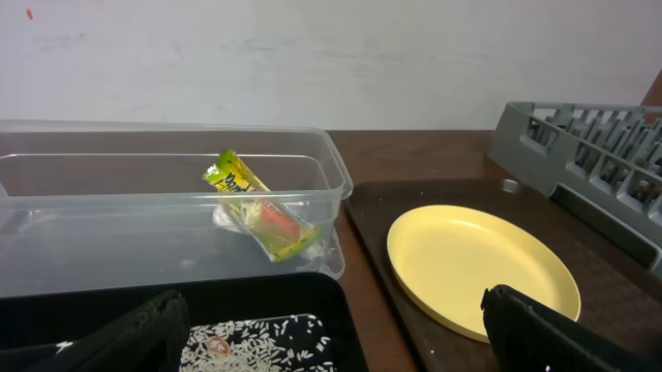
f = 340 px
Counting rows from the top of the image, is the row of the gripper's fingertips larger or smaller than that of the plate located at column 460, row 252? larger
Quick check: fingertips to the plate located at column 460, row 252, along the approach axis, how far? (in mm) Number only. 229
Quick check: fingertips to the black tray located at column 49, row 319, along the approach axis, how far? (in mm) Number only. 94
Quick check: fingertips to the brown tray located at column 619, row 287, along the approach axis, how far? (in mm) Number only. 199
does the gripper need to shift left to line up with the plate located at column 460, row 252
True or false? false
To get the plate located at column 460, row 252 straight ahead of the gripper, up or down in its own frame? down
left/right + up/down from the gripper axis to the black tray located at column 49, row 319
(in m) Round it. 0.20 to the left / 0.11 down
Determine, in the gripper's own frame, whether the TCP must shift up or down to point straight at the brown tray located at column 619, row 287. down
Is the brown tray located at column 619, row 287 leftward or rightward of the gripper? right
